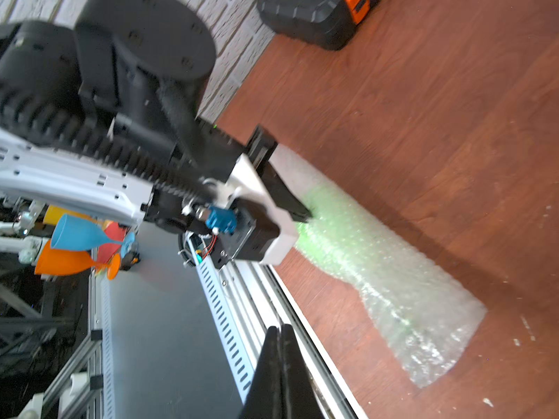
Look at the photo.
What is the distance between the camera and the point at (539, 323)?
[1] 11 centimetres
[2] 37 centimetres
[3] 20 centimetres
3
Looking at this photo, is the point at (119, 361) or the point at (401, 220) farther from where the picture was taken?
[1] the point at (119, 361)
[2] the point at (401, 220)
1
I want to know how far the point at (116, 121) is from the camera.
[1] 30 centimetres
[2] 5 centimetres
[3] 16 centimetres
[4] 9 centimetres
3
I need to know which is nearer the camera, the point at (435, 137) or the point at (474, 277).
[1] the point at (474, 277)
[2] the point at (435, 137)
1
